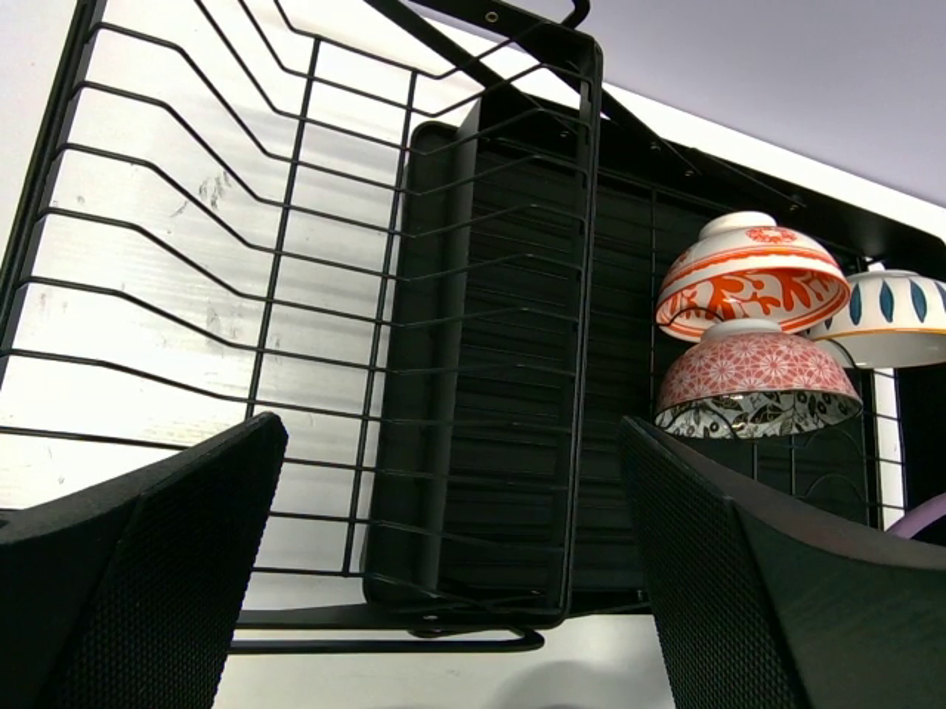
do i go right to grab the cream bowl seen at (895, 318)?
yes

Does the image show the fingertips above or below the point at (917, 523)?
above

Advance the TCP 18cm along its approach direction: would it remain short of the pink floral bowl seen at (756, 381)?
no

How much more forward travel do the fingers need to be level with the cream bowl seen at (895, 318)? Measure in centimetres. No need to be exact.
17cm

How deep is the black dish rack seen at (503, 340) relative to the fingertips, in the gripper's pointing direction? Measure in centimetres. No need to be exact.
17cm

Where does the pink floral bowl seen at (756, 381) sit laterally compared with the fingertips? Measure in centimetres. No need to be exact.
right by 16cm

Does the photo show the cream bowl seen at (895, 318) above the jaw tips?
yes

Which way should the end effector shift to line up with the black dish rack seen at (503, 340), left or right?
right

